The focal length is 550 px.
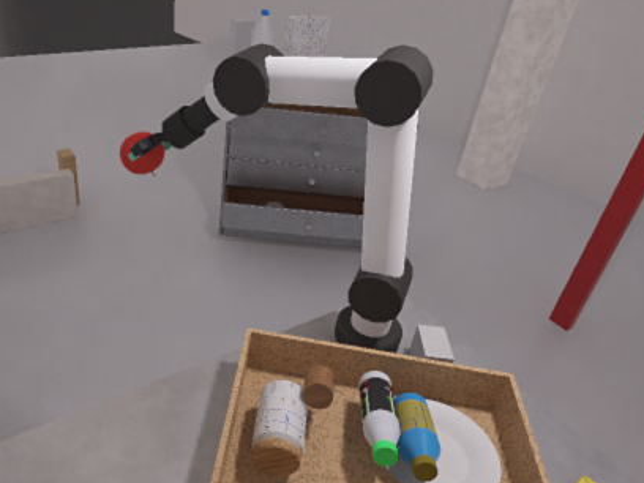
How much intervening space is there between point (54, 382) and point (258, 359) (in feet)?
3.837

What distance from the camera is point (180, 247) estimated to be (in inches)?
95.71

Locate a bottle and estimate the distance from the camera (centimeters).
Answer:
(379,417), 73.1 centimeters

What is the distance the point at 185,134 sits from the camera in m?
0.863

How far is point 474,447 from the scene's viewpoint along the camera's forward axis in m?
0.812

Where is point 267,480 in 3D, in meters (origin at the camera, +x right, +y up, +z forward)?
(-0.072, -0.310, 0.716)

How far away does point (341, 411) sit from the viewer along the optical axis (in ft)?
2.733

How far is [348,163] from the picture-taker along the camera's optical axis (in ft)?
7.850

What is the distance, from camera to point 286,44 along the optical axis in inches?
84.35

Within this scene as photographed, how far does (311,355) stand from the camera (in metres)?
0.854

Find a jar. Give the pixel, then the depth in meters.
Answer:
(280, 428), 0.705 meters

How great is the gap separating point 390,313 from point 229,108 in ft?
1.308

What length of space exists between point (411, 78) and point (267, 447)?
490 mm

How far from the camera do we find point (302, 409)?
0.751m

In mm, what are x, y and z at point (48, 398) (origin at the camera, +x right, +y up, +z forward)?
(-863, -497, 1650)

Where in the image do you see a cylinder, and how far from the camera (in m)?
(318, 387), 0.751 m
